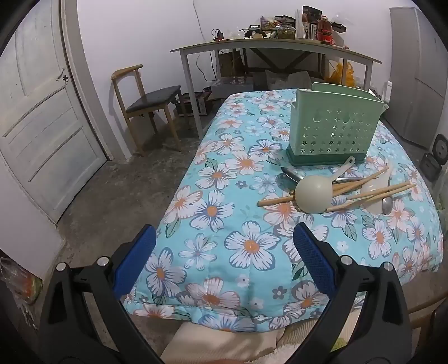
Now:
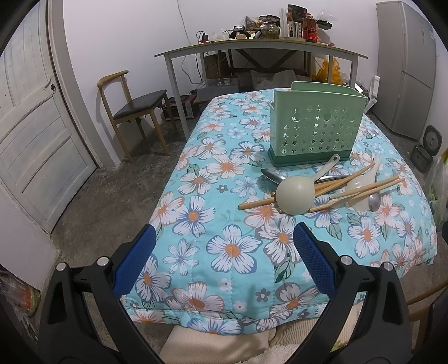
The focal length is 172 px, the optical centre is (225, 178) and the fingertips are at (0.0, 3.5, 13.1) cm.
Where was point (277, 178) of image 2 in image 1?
[296, 177]
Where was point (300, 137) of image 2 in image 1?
[319, 138]
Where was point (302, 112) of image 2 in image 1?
[323, 113]
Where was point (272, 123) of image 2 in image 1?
[292, 122]
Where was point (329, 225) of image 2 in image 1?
[345, 226]
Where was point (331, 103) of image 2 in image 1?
[351, 105]
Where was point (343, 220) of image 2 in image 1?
[358, 221]
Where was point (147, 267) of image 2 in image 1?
[160, 261]
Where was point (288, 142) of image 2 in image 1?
[308, 142]
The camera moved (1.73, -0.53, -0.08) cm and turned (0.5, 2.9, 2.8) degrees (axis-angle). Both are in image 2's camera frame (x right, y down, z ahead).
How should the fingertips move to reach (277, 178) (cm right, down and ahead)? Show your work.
In image 1: (296, 177)
Lens distortion: small
Corrected for the turn = (296, 177) rotated by (-0.5, -2.9, -2.8) degrees = (286, 175)
Disparity in x = 286 - 277 = 9 px, too small to triangulate
Depth ~ 26.8 cm
Right of the camera ~ 8.5 cm
Down from the camera ~ 0.0 cm
From the fingertips = (right, down, depth) - fingertips = (8.5, 0.0, 26.8) - (0.0, 3.5, 13.1) = (8.5, -3.5, 13.7) cm
Between the fingers? no
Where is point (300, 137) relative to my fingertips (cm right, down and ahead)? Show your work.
In image 1: (319, 138)
Lens distortion: too large to triangulate
Depth ~ 26.8 cm
Right of the camera ~ 12.8 cm
Down from the camera ~ -6.9 cm
From the fingertips = (right, down, depth) - fingertips = (12.8, -6.9, 26.8) - (0.0, 3.5, 13.1) = (12.8, -10.4, 13.7) cm
Between the fingers? no
